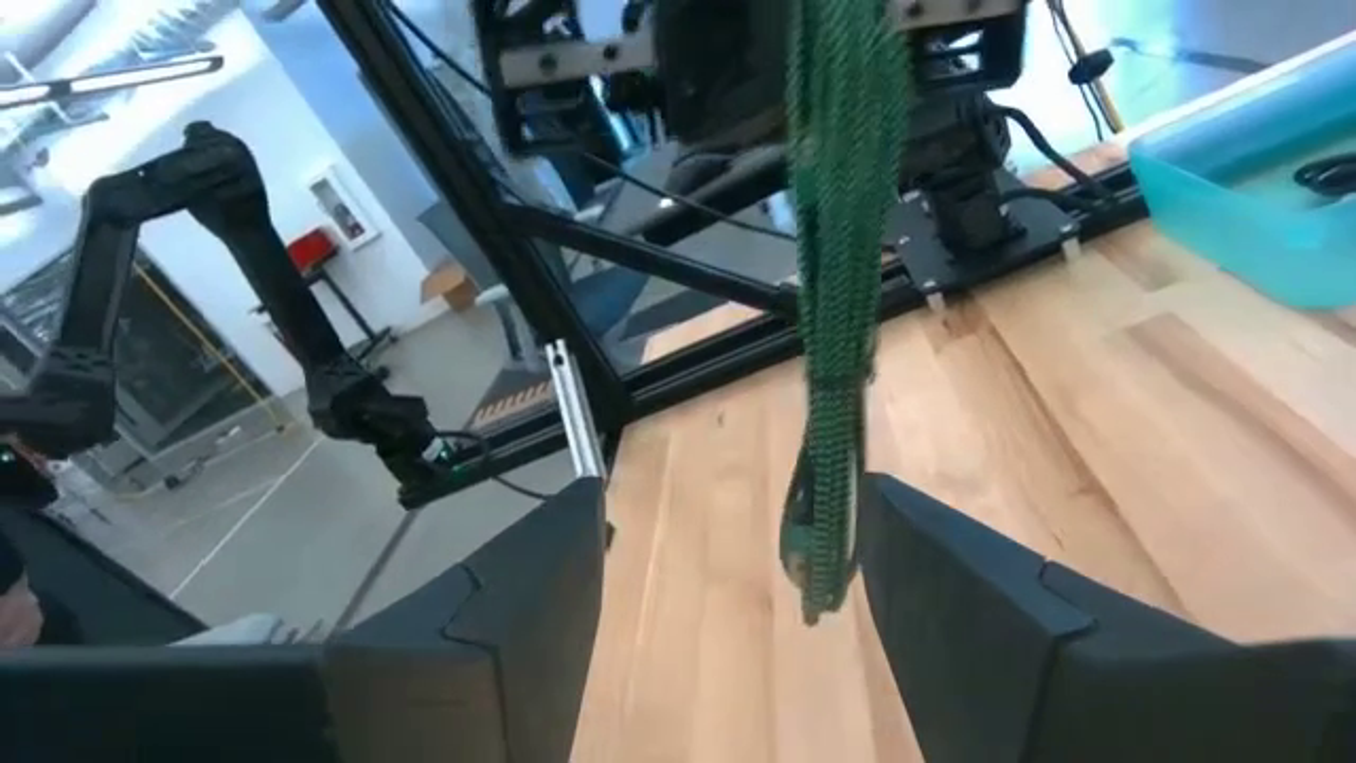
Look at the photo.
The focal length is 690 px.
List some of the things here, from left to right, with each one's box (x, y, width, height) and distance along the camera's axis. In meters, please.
1. cardboard box: [422, 265, 57, 47]; 5.335 m
2. teal plastic bin: [1129, 49, 227, 260]; 0.499 m
3. black cable: [1292, 153, 64, 46]; 0.428 m

